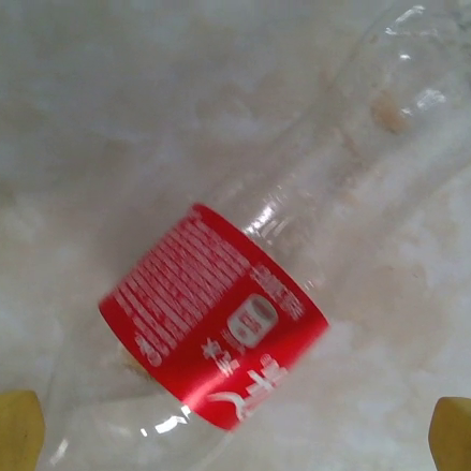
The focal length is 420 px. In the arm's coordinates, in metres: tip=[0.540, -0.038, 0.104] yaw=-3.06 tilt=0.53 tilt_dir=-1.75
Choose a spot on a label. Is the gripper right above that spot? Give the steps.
Label: pixel (215, 315)
Where the gripper would land: (226, 392)
Gap right in the image ≈ -0.003 m
Gap up in the image ≈ 0.020 m
Image right, in the arm's axes = (cos(yaw), sin(yaw)) = (cos(-3.06), sin(-3.06)) = (-0.997, -0.082)
Image up, in the arm's axes = (-sin(yaw), cos(yaw)) = (0.082, -0.997)
Move = gap right × image right + gap up × image up = -0.003 × (-0.997, -0.082) + 0.020 × (0.082, -0.997) = (0.005, -0.020) m
Goal = tip + move = (0.540, -0.038) + (0.005, -0.020) = (0.545, -0.058) m
Distance to move = √(0.005² + (-0.020)²) = 0.021 m
Lined up (within 0.02 m)? 0.021 ≥ 0.02, so no
